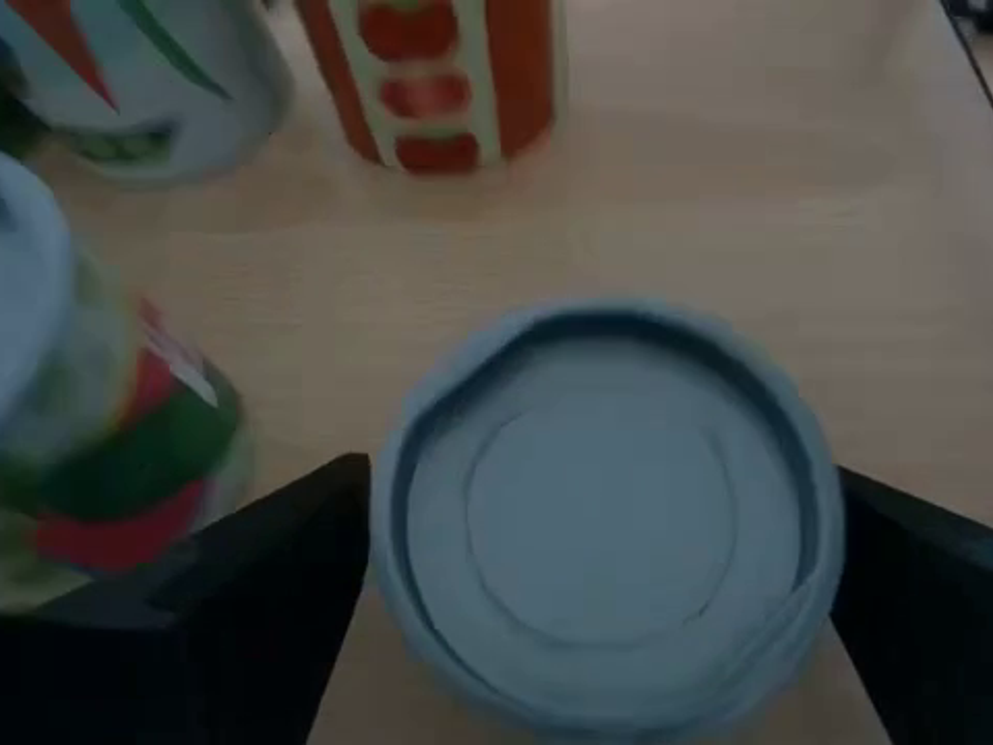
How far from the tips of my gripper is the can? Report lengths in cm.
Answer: 1.5
